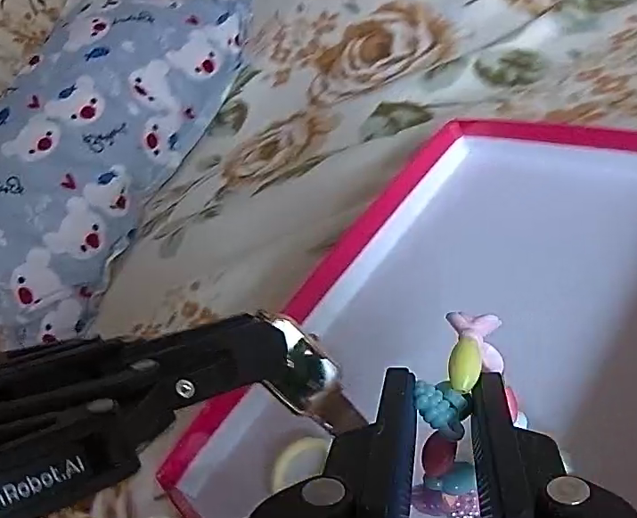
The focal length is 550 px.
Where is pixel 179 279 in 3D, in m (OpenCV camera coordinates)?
(-0.134, 0.020, 0.516)

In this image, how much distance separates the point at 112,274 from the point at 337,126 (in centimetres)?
32.2

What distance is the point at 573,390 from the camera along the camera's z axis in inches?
8.17

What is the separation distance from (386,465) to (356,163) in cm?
39.0

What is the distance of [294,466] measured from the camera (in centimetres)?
25.7

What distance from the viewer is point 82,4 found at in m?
0.723

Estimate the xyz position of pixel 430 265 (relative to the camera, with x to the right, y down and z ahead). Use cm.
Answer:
(6.4, 0.4, 30.9)

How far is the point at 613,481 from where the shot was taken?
17.0 centimetres

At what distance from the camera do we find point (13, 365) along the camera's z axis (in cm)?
17.5

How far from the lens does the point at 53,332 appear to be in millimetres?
568

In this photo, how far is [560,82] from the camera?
0.388 m

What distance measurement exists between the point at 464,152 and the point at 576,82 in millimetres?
119

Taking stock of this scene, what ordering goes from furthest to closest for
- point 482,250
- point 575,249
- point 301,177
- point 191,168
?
point 191,168 → point 301,177 → point 482,250 → point 575,249

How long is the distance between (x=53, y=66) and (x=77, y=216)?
0.213m

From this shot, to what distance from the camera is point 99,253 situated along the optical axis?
2.010 ft

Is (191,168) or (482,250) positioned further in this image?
(191,168)

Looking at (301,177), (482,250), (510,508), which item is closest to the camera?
(510,508)

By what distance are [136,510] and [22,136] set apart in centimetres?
45.7

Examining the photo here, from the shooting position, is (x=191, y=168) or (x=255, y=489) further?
(x=191, y=168)

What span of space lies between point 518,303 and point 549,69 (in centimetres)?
25.7

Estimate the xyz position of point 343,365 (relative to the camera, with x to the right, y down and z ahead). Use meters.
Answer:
(0.012, 0.057, 0.292)

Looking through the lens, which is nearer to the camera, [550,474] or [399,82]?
[550,474]

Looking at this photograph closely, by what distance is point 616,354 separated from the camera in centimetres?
20.7
